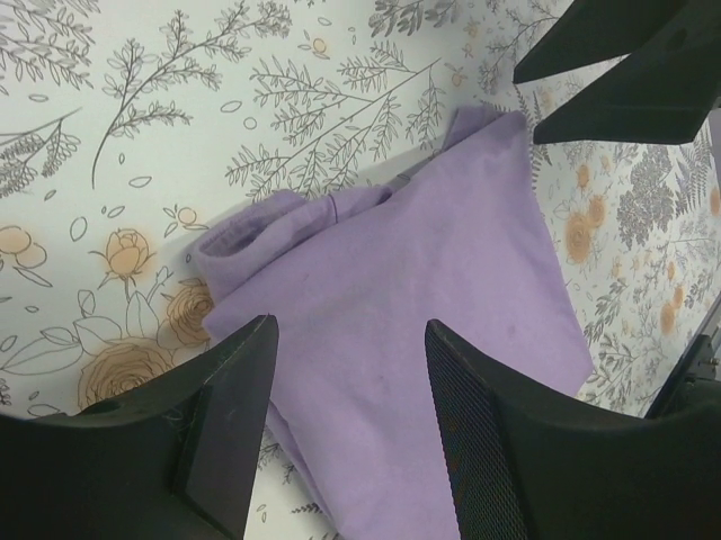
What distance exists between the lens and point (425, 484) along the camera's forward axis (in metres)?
0.257

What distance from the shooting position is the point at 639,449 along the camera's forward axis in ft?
0.139

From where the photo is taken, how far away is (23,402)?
0.163 meters

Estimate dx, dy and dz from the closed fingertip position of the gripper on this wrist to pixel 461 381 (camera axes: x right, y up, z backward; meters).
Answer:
(0.026, -0.006, 0.051)

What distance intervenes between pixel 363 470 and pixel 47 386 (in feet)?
0.486

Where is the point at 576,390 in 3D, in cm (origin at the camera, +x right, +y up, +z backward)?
(17.5, -9.1, -34.1)

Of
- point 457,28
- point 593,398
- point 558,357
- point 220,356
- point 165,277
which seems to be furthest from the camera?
point 593,398

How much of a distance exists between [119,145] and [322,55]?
0.116 metres

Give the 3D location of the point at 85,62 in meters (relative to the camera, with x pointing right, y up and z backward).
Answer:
(-0.105, 0.084, -0.172)

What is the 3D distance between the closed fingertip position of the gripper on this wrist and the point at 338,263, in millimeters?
58

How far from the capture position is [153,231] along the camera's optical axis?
0.188 metres

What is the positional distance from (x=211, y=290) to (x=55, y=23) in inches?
4.65

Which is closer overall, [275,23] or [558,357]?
[275,23]

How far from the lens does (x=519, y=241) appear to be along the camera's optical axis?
11.88 inches

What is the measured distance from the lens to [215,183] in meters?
0.203

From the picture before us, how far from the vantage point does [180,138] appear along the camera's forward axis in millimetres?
194

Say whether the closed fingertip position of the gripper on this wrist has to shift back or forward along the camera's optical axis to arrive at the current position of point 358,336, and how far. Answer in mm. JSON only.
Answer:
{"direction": "forward", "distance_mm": 67}

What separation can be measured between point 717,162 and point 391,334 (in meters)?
0.647

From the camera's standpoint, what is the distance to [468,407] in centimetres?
9.3

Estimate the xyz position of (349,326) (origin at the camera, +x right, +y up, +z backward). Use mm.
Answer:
(-1, -25, -212)

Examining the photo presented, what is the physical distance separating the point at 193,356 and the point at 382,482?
0.123 metres

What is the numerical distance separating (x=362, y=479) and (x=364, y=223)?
0.431 feet

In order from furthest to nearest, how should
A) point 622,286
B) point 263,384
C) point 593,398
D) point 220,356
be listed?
point 622,286
point 593,398
point 263,384
point 220,356

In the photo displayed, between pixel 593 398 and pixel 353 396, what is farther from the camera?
pixel 593 398

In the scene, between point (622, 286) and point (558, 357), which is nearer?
point (558, 357)

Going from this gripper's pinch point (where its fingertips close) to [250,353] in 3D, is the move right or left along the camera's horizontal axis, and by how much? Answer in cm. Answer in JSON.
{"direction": "left", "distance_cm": 2.5}

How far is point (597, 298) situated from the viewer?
0.411m
